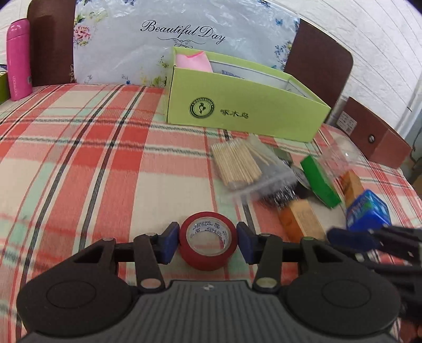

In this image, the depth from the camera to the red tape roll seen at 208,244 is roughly 0.15 m.
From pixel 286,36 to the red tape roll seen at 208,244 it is 0.44 m.
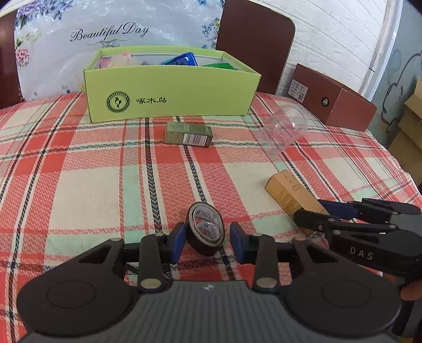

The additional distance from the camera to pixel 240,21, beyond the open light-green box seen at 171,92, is 0.07 m.
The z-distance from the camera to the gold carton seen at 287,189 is 0.21 m.
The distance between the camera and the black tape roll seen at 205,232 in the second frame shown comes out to 0.15 m.
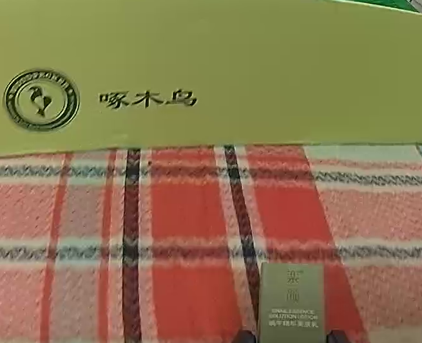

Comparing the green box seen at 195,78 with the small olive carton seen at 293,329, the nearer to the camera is the small olive carton.
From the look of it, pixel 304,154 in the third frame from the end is 0.32 m from the camera.
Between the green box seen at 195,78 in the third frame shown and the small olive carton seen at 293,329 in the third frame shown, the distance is 0.13 m.
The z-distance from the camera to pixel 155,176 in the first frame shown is 0.20 m.
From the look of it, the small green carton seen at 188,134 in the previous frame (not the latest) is 0.25 m from the camera.
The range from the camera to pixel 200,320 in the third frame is 0.17 m.
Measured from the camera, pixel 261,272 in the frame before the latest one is 0.07 m away.
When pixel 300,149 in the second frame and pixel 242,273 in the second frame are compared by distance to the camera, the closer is pixel 242,273 in the second frame.
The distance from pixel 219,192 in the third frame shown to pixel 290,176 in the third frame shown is 0.04 m.
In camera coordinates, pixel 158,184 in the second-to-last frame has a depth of 0.20 m.
